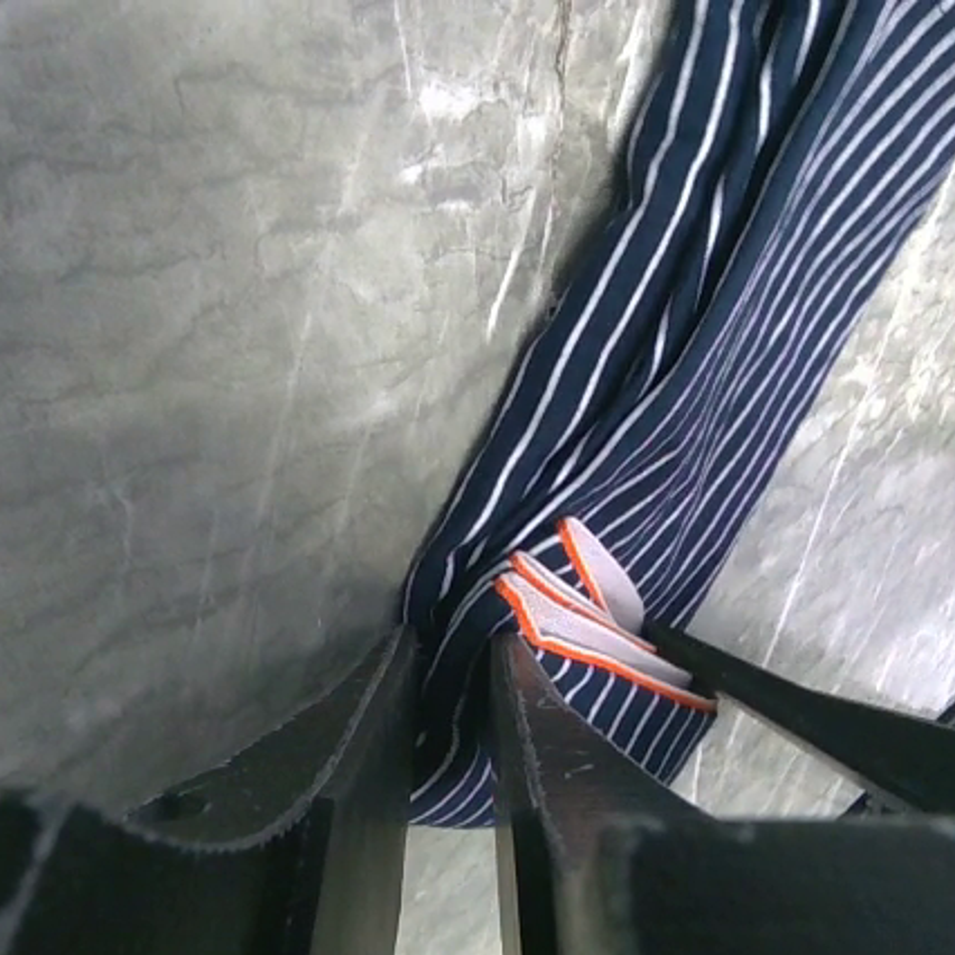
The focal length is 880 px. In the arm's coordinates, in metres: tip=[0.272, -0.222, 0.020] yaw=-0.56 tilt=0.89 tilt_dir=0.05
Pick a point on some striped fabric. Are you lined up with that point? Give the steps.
Striped fabric: pixel (801, 128)
Where the gripper would land, going straight down: (442, 642)
Error right in the image: about 0.087 m
Error up in the image: about 0.082 m
Image right, in the arm's axes = (cos(yaw), sin(yaw)) = (cos(-0.56), sin(-0.56)) = (0.847, -0.531)
Image up, in the arm's axes = (-sin(yaw), cos(yaw)) = (0.531, 0.847)
Move = error right * image right + error up * image up = 0.087 * (0.847, -0.531) + 0.082 * (0.531, 0.847) = (0.117, 0.023) m
Target = tip + move = (0.272, -0.222) + (0.117, 0.023) = (0.389, -0.199) m
Distance to move = sqrt(0.117^2 + 0.023^2) = 0.119 m
Lined up (within 0.02 m)? 0.119 >= 0.02, so no
